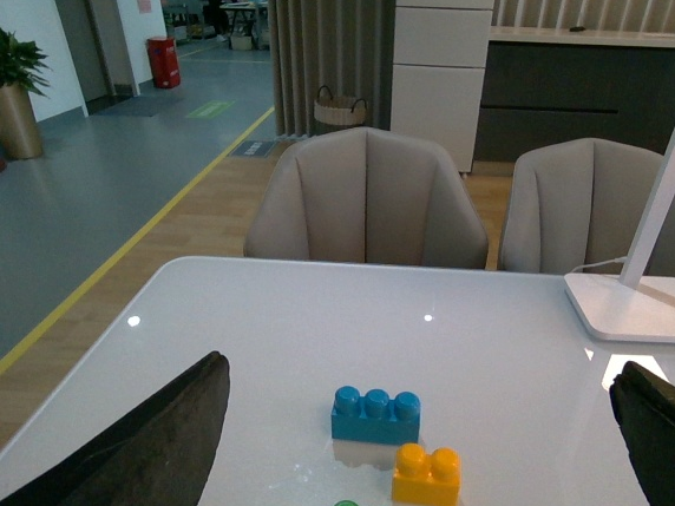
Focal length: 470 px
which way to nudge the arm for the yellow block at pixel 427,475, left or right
right
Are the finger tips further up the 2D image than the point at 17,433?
yes
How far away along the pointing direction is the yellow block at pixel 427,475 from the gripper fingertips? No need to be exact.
0.21 meters
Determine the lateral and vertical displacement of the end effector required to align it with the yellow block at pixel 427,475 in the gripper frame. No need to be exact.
0.04 meters right, 0.31 meters down
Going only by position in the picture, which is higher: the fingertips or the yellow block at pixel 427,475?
the fingertips
